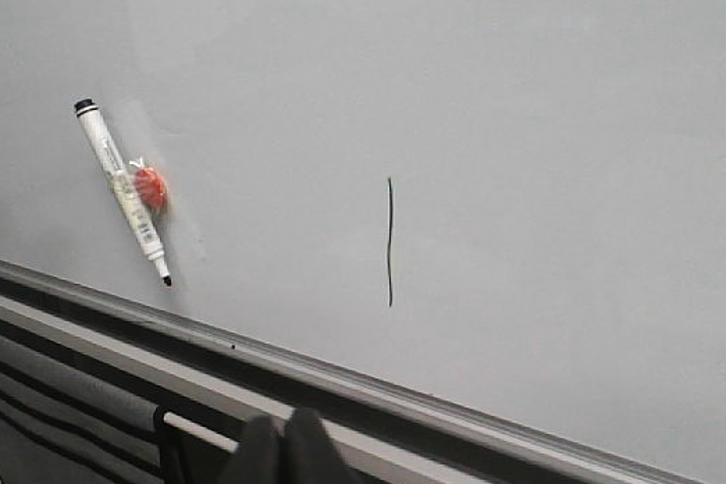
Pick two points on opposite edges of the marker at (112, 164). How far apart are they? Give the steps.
Real span ≈ 13.5 cm
Endpoints: (81, 100), (170, 282)
Apparent span = √((170 - 81)² + (282 - 100)²) = 203 px
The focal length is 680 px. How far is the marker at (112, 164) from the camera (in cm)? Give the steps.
Depth = focal length · real span / apparent span = 680 · 13.5 / 203 = 45.2 cm
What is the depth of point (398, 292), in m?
0.371
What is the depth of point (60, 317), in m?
0.656
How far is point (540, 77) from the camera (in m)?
0.282
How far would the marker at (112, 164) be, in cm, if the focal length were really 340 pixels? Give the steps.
Depth = focal length · real span / apparent span = 340 · 13.5 / 203 = 22.6 cm
